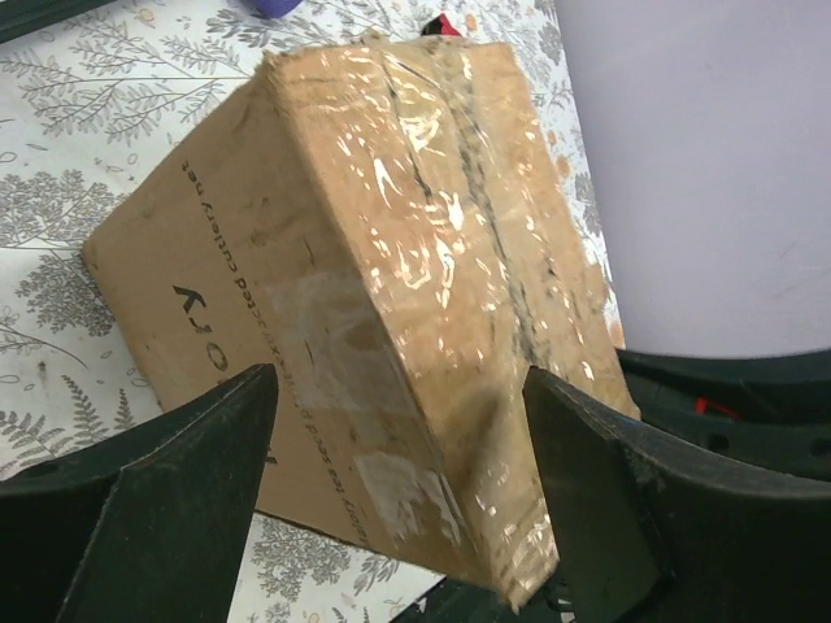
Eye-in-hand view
the box seen at (359, 227) L-R distance from jaws - 10 millimeters left.
the box seen at (359, 227) ahead of fingertips along the gripper's pointing direction - 18 millimeters.
